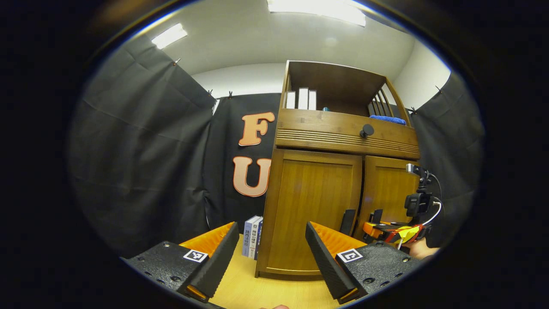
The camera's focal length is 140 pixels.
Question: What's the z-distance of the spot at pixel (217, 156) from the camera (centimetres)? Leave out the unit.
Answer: 102.3

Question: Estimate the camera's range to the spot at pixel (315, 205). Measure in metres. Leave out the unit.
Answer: 0.352

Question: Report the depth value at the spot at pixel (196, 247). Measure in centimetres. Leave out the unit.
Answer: 7.6

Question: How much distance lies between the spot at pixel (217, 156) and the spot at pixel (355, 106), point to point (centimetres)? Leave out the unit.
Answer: 112.9

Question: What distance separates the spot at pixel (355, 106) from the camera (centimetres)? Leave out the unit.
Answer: 79.9

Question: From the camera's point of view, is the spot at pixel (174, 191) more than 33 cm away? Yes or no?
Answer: yes

